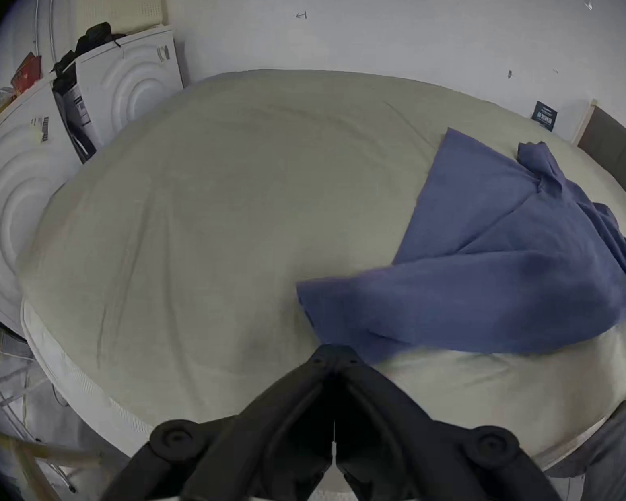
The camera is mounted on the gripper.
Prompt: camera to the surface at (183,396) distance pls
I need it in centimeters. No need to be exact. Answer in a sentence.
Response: In camera coordinates, the surface at (183,396) has a depth of 13 centimeters.

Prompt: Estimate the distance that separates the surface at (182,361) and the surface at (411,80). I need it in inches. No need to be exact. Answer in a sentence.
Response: The distance from the surface at (182,361) to the surface at (411,80) is 45 inches.

